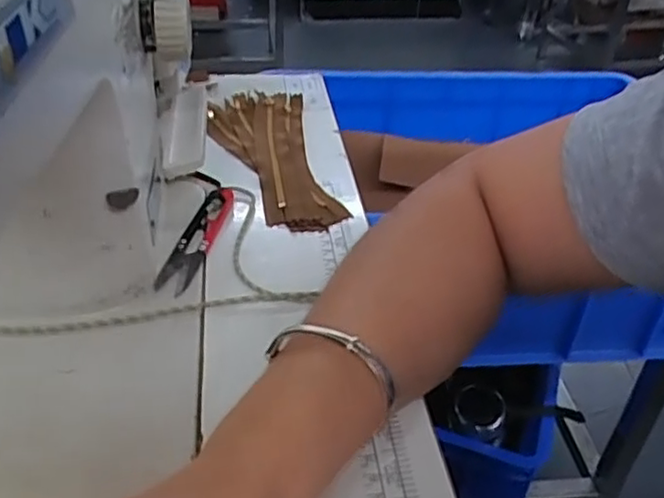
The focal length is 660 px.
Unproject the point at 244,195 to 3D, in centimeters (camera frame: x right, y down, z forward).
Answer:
(-6.3, -3.9, 47.5)

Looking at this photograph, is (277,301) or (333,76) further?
(333,76)

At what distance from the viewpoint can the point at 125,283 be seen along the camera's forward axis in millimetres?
377

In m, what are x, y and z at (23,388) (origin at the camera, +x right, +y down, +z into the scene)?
(-0.155, 0.070, 0.330)

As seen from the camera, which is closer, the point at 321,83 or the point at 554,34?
the point at 321,83

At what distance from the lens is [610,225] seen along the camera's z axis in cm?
31.3

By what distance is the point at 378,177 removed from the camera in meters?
0.718

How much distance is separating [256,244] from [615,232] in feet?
0.718

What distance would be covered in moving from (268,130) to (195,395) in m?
0.284

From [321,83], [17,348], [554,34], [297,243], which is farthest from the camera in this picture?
[554,34]

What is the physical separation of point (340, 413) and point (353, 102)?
25.98 inches

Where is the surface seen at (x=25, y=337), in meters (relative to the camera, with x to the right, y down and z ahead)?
(-0.167, 0.048, 0.359)

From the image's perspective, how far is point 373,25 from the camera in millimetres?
2814

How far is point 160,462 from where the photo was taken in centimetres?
30.3

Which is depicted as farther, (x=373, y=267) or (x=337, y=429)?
(x=373, y=267)

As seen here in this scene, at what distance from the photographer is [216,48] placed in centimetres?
259.5

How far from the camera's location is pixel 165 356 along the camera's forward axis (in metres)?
0.351

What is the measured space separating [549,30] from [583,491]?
1.974 m

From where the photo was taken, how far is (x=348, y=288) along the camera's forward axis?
312 mm

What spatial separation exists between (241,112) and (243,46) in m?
1.824

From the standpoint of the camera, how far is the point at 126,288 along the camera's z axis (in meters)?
0.379

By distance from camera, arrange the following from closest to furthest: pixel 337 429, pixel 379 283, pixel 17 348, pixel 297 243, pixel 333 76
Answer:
pixel 337 429 → pixel 379 283 → pixel 17 348 → pixel 297 243 → pixel 333 76

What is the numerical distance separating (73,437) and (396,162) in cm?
47.5
